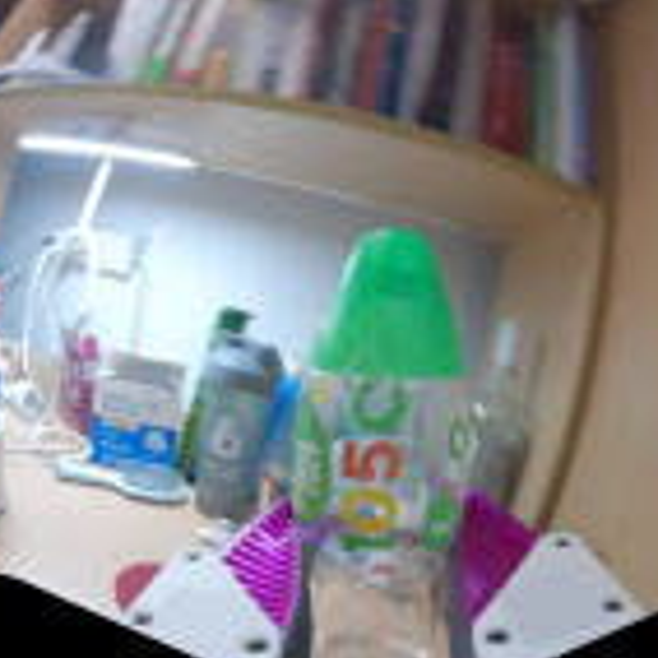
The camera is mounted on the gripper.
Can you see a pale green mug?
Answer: nope
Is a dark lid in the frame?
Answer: yep
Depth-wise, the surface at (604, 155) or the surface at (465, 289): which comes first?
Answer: The surface at (604, 155).
